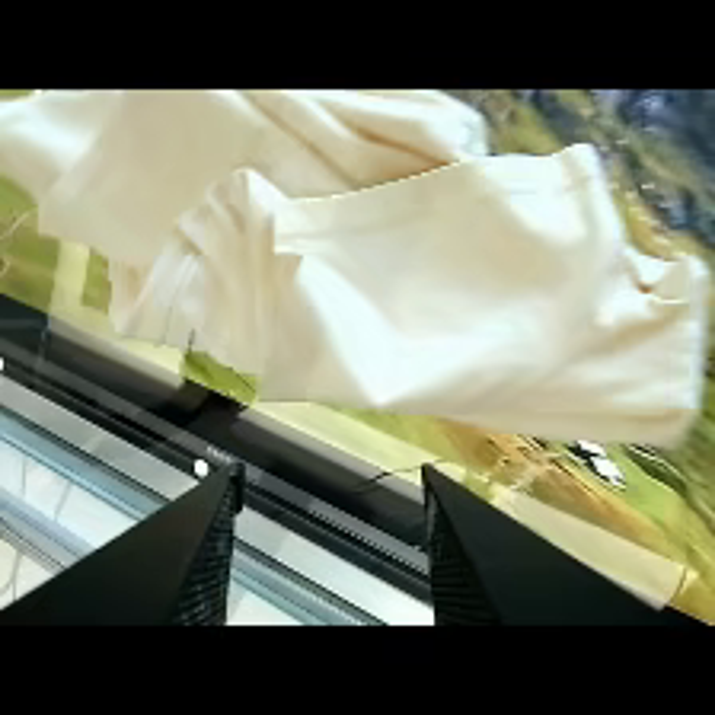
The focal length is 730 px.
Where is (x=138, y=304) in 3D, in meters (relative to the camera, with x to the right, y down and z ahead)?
(-0.127, -0.068, 0.538)

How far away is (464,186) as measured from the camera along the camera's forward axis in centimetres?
41.7

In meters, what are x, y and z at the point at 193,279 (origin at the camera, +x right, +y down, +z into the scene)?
(-0.082, -0.082, 0.511)

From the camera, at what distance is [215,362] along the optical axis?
527mm

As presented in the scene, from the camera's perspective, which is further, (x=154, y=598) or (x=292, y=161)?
(x=292, y=161)

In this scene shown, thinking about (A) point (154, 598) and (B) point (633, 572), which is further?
(B) point (633, 572)

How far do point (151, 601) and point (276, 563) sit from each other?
41.3 cm

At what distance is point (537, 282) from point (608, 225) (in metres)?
0.045

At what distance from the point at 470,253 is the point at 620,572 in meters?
0.195

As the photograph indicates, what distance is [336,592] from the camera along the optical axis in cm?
49.9

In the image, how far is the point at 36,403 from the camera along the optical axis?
616 millimetres

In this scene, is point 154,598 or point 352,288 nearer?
point 154,598

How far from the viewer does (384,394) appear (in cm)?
43.8

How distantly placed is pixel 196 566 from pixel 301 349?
1.143 feet

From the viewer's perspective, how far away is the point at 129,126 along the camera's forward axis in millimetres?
521

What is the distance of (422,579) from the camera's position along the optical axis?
1.519 feet

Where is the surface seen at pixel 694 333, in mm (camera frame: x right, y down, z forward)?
(191, -32, 367)

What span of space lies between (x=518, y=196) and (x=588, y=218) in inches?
1.56

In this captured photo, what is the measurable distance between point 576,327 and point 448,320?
0.230ft

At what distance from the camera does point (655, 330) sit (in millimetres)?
374

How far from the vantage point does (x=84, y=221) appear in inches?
21.56
